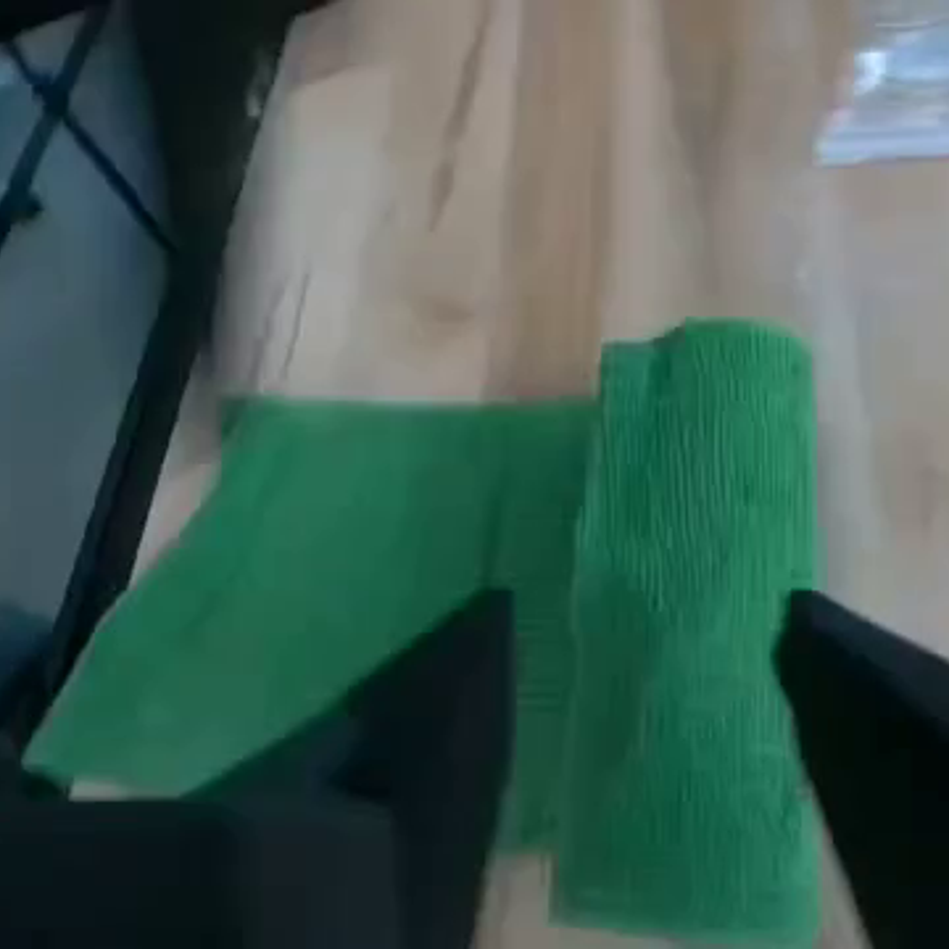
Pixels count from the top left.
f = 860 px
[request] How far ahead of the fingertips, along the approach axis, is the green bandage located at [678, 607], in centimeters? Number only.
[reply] 4.8
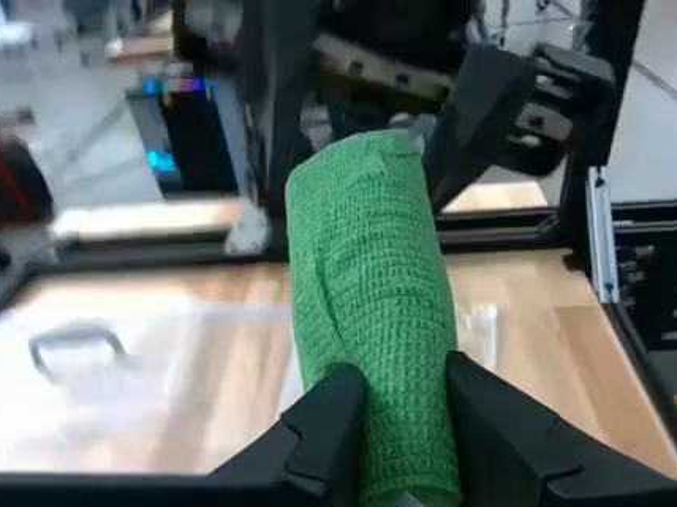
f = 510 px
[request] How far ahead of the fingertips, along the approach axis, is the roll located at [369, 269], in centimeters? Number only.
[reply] 1.4
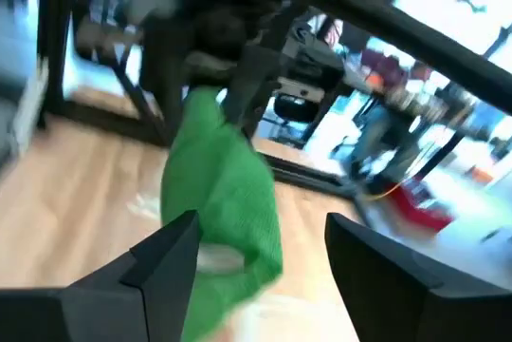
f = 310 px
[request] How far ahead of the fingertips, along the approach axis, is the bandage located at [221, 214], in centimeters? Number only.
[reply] 0.6
